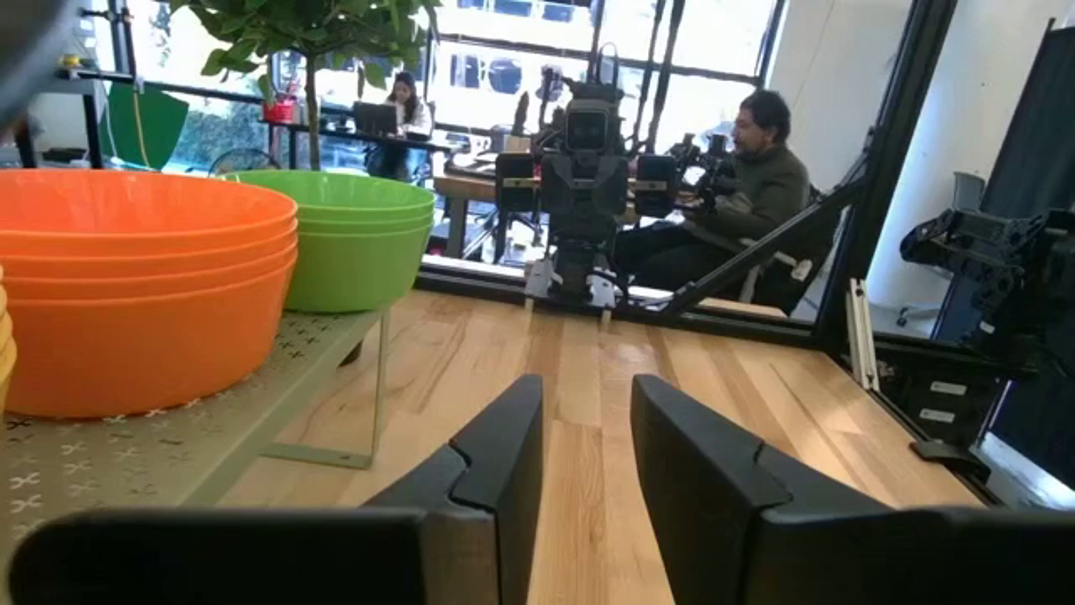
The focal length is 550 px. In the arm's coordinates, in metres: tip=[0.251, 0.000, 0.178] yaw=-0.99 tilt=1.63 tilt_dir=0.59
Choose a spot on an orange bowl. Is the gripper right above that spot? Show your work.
Orange bowl: at (128, 355)
Going straight down, the gripper lands: below the picture
Error right in the picture: about -0.135 m
Error up in the picture: about 0.054 m
Picture right, in the arm's axes = (cos(yaw), sin(yaw)) = (cos(-0.99), sin(-0.99)) = (0.549, -0.836)
Picture up, in the arm's axes = (-sin(yaw), cos(yaw)) = (0.836, 0.549)
Move = error right * picture right + error up * picture up = -0.135 * (0.549, -0.836) + 0.054 * (0.836, 0.549) = (-0.029, 0.143) m
Target = tip + move = (0.251, 0.000) + (-0.029, 0.143) = (0.222, 0.143) m
Distance to move = sqrt((-0.029)^2 + 0.143^2) = 0.146 m
Lined up (within 0.02 m)? 0.146 >= 0.02, so no
